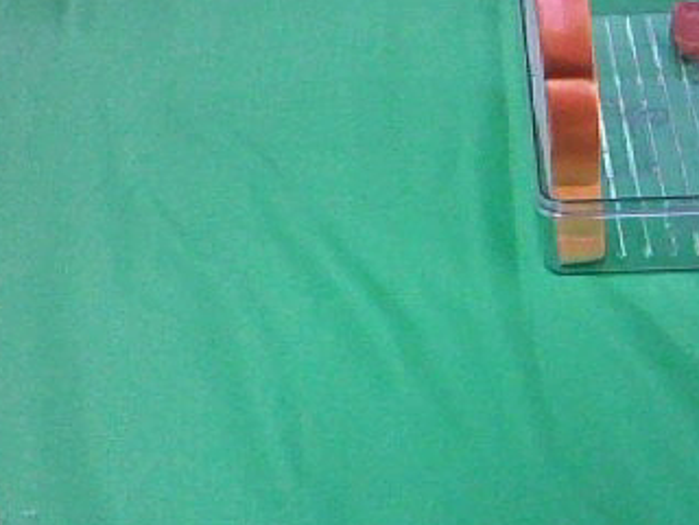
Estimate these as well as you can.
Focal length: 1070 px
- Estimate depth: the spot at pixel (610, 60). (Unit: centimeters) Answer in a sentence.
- The spot at pixel (610, 60) is at a depth of 53.5 cm.
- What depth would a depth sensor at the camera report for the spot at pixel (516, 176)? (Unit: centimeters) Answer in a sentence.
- Relative to the camera, the spot at pixel (516, 176) sits at a depth of 48.9 cm.
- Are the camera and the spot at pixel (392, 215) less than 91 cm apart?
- yep
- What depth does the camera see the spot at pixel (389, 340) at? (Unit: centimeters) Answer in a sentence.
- The distance from the camera to the spot at pixel (389, 340) is 43.6 cm.
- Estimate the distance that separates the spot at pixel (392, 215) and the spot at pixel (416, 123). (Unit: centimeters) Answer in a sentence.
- The Euclidean distance from the spot at pixel (392, 215) to the spot at pixel (416, 123) measures 6.0 cm.
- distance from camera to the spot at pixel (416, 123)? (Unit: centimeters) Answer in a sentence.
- The distance from the camera to the spot at pixel (416, 123) comes out to 51.7 cm.
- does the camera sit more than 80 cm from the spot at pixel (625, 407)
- nope
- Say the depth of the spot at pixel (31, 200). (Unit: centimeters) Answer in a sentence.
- The distance between the lens and the spot at pixel (31, 200) is 50.5 cm.
